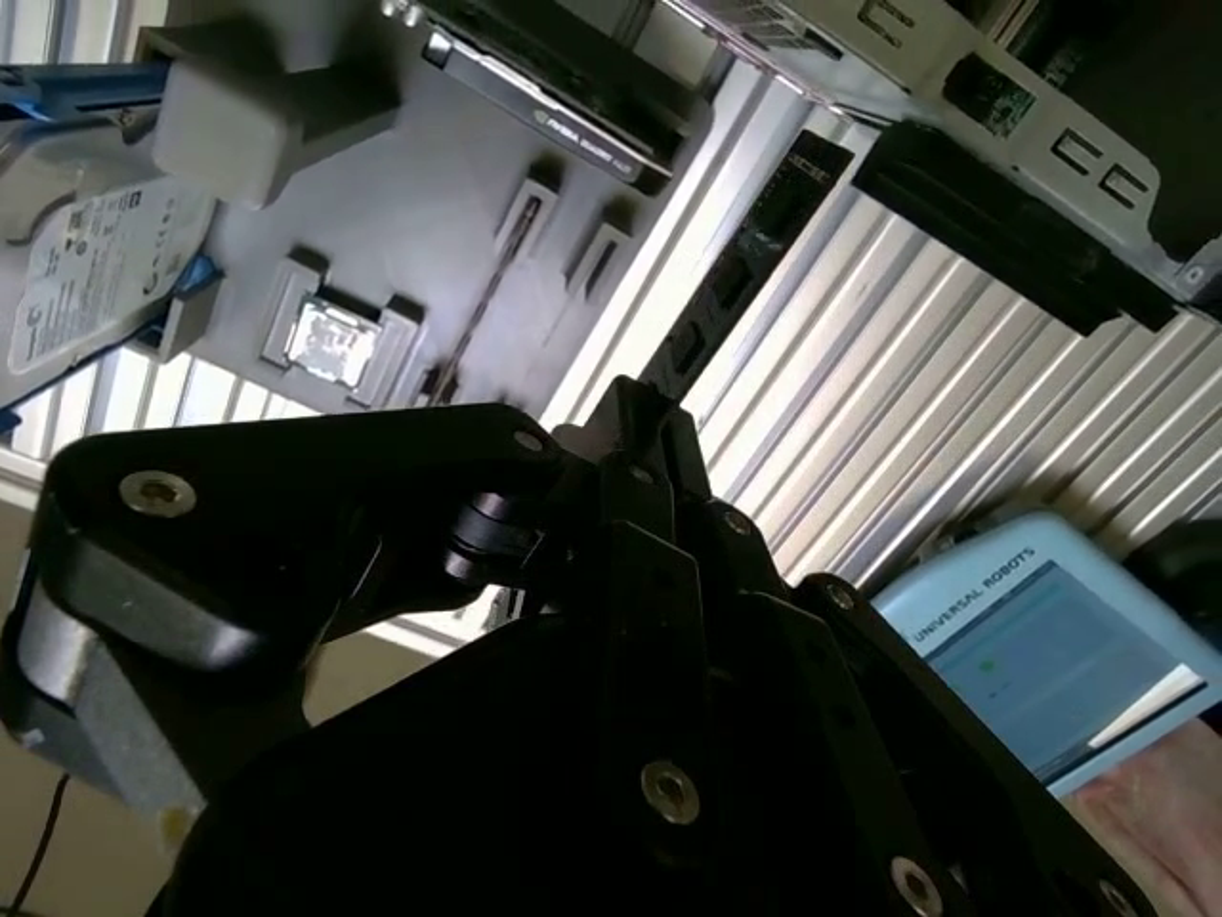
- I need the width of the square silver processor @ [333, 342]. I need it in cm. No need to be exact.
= 4
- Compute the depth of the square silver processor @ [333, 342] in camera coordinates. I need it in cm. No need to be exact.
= 35
